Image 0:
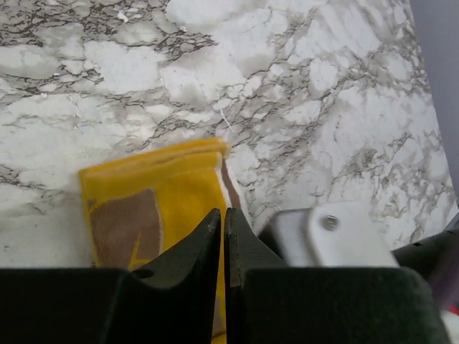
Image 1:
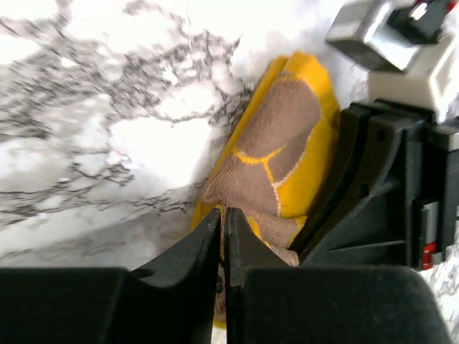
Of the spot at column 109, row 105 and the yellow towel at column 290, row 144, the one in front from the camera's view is the spot at column 109, row 105.
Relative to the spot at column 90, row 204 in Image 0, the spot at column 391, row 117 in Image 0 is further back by 30.3 centimeters.
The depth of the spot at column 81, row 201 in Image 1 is 14.6 centimeters.
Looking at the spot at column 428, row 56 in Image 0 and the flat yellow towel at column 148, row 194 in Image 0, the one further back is the spot at column 428, row 56 in Image 0.
